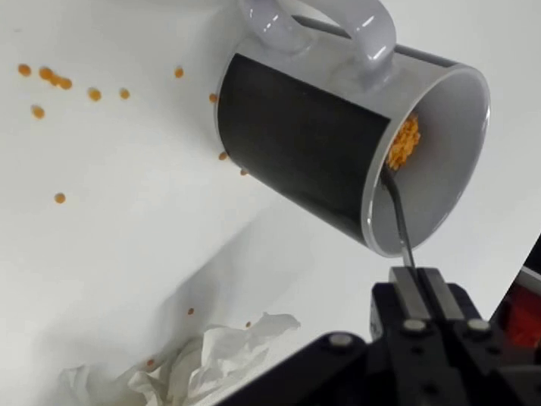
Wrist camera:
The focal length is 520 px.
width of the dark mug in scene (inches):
5.0
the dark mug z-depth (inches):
8.2
